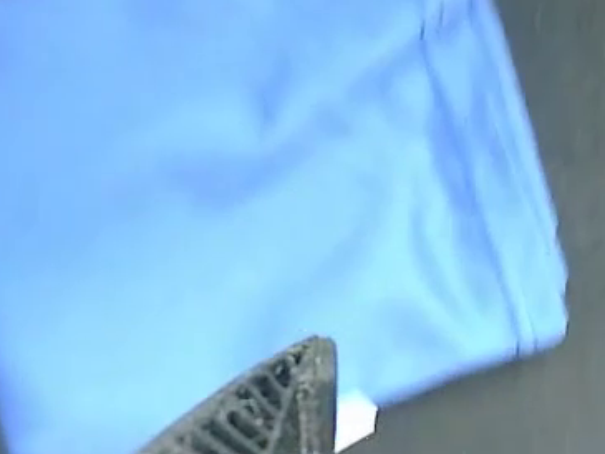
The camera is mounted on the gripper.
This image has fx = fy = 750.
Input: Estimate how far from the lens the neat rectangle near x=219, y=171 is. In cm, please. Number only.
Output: 25.3
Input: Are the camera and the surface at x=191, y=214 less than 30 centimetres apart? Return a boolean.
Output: True
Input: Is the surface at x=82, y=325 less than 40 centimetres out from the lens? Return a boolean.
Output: True
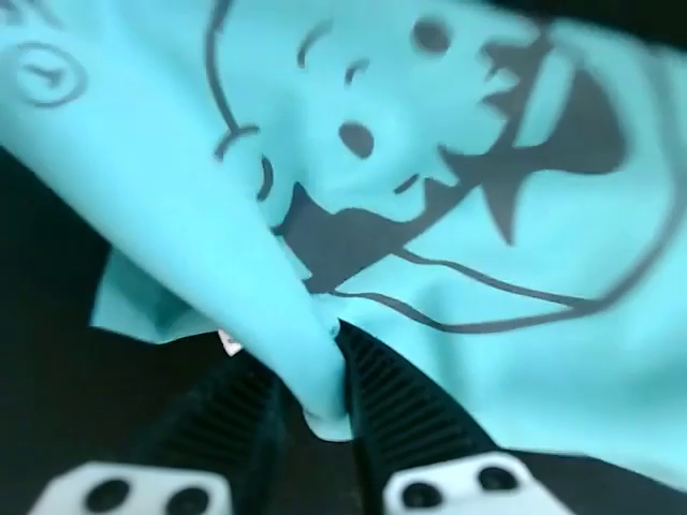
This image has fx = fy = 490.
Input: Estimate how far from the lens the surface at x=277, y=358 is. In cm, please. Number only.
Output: 11.3
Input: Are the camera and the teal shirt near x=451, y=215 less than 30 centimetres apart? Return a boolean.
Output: True
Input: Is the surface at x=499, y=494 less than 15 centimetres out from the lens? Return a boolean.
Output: True
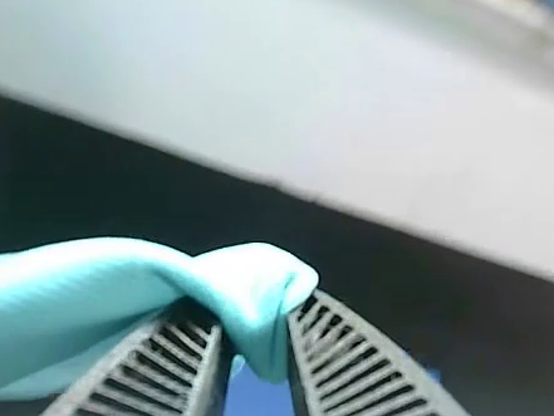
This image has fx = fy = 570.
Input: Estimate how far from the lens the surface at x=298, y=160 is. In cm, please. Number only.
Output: 54.4
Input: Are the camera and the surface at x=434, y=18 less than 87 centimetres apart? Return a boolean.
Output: True
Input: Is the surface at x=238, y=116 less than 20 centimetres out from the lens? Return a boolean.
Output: False
